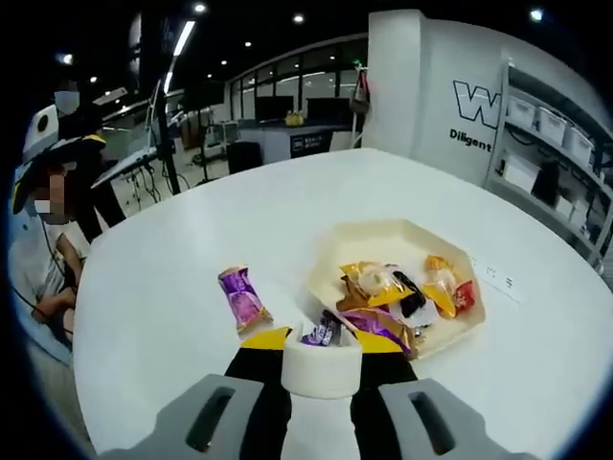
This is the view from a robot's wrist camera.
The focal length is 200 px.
Tell me how far into the scene pixel [357, 155] sits, measured from the camera.
A) 0.3 meters B) 0.8 meters C) 0.5 meters D) 1.2 meters
Answer:
B) 0.8 meters
Tell me how far into the scene pixel [431, 291] sits, measured from the camera. Measure in meters. A rough figure will do.
Answer:
0.2 meters.
Tell me how far into the scene pixel [254, 166] sits, measured from the camera.
A) 2.4 meters B) 1.6 meters
Answer:
A) 2.4 meters
Tell me how far into the scene pixel [474, 129] sits, measured from the camera.
A) 0.7 meters B) 2.1 meters C) 1.5 meters D) 1.0 meters
Answer:
C) 1.5 meters
Tell me how far into the scene pixel [349, 140] sits, measured from the camera.
A) 2.3 meters B) 1.1 meters
Answer:
A) 2.3 meters
Tell me how far into the scene pixel [246, 104] sits, measured from the camera.
A) 8.0 meters B) 2.5 meters C) 4.5 meters D) 1.4 meters
Answer:
C) 4.5 meters
